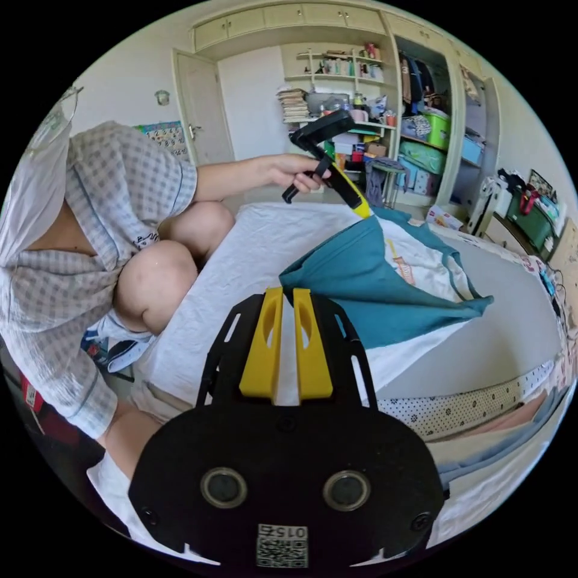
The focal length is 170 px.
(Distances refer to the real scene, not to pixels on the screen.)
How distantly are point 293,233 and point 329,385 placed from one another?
0.465 metres

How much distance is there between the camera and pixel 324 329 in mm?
86

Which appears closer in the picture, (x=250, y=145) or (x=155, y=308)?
(x=155, y=308)

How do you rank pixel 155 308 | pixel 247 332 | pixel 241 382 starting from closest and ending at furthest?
pixel 241 382 → pixel 247 332 → pixel 155 308

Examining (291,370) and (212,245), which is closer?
(291,370)

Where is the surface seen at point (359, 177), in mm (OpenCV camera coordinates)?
(1194, -2053, 2389)

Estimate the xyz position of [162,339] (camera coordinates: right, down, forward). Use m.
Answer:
(-0.279, 0.094, 0.304)

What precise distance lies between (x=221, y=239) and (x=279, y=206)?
252mm

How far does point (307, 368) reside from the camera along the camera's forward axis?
0.069m

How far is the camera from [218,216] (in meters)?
0.481

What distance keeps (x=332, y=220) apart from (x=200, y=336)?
1.635 ft

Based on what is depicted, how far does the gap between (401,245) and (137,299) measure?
0.723m

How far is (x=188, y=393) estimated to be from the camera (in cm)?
24.2

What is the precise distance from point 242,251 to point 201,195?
0.218 meters

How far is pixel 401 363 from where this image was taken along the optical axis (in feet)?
0.790

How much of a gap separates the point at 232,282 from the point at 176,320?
0.157m

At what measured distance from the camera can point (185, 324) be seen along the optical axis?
0.321 metres

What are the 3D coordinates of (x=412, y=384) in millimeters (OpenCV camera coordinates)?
(204, 146, 219)

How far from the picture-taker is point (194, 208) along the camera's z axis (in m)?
0.439

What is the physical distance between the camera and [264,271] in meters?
0.389

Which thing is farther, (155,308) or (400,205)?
(400,205)

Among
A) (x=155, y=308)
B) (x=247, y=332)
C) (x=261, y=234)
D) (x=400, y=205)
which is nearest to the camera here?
(x=247, y=332)

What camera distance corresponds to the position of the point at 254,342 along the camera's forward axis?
3.12 inches
